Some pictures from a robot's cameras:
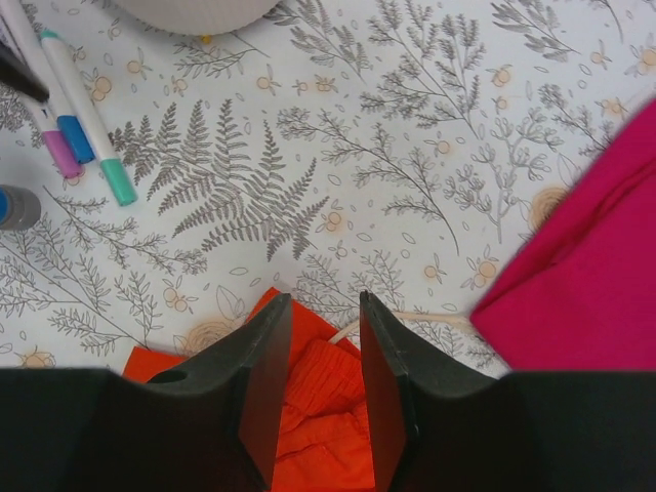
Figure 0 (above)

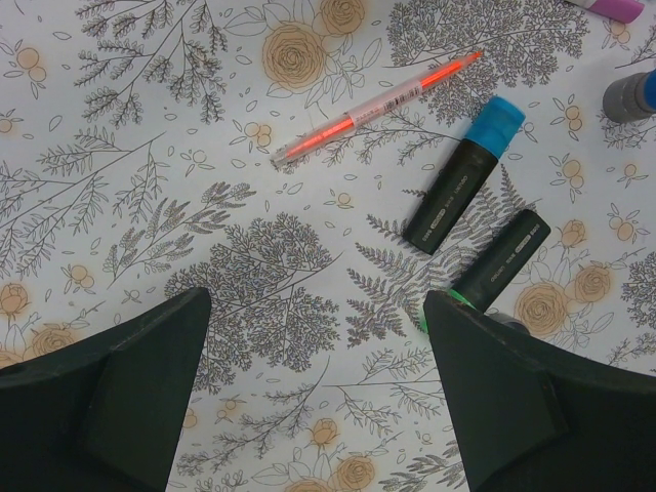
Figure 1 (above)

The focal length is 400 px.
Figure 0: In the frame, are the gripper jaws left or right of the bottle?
right
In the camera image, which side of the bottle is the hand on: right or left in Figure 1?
left
